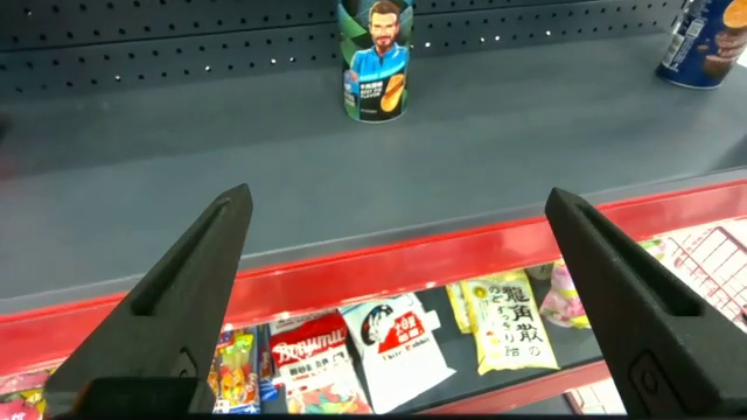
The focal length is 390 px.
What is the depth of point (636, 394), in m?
0.086
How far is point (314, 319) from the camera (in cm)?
65.7
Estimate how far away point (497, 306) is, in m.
0.681
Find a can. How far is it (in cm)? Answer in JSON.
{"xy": [375, 21], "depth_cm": 31.7}
